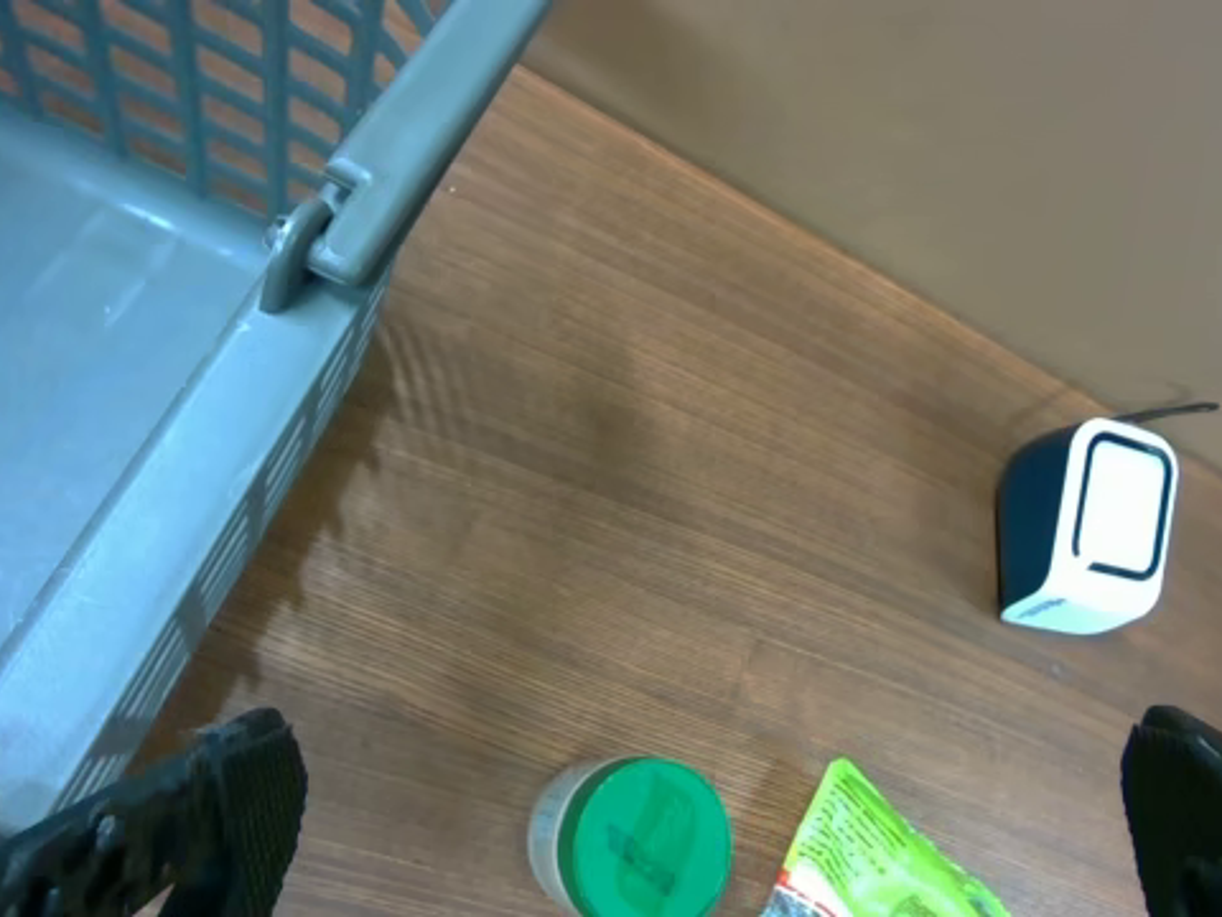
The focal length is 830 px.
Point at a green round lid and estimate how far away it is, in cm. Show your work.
Location: (645, 839)
Opposite edges: (558, 838), (729, 838)
Apparent size = 729 - 558 = 171 px
Real size ≈ 6.8 cm
Distance = focal length · real size / apparent size = 830 · 6.8 / 171 = 33.0 cm
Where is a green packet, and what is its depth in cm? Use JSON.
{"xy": [864, 867], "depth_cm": 41.4}
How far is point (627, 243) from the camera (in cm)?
51.0
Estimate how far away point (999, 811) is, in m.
0.482
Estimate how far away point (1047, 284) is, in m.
0.549
